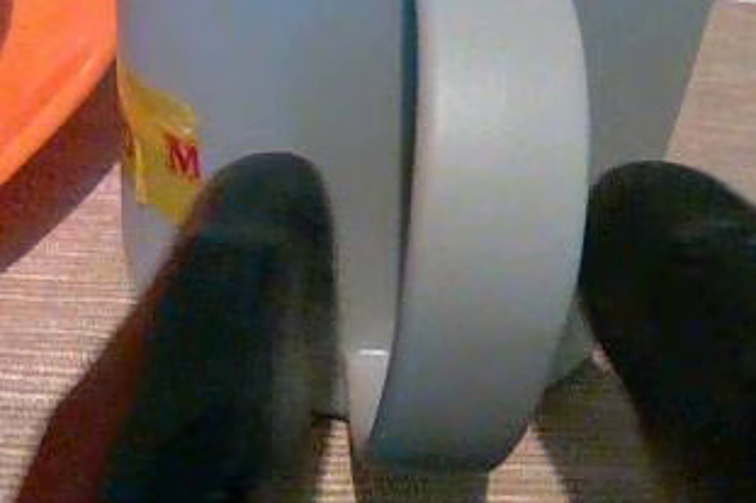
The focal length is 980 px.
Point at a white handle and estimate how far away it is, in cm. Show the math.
Pixel: (499, 173)
Endpoints: (410, 183), (584, 205)
Span in pixels = sqrt((584 - 410)^2 + (205 - 183)^2) = 175 px
Actual span: about 1.4 cm
Distance from the camera = focal length * actual span / span in pixels = 980 * 1.4 / 175 = 7.8 cm
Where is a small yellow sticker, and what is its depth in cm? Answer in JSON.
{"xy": [159, 125], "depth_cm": 12.8}
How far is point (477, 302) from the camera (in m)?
0.08
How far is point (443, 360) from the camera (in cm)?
8.4
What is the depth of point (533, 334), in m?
0.08
